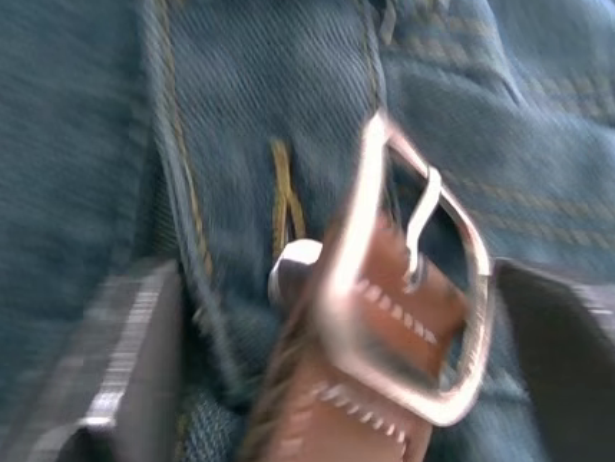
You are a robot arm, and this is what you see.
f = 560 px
the surface at column 115, row 185 z distance from camera ... 9.8cm.
range the surface at column 532, row 283 to the surface at column 324, row 277 ... 3.5cm.
lens-to-surface at column 324, row 277 distance ... 9.1cm.
camera-to-surface at column 324, row 185 distance ... 10.8cm.
the surface at column 532, row 283 depth ... 9.4cm.
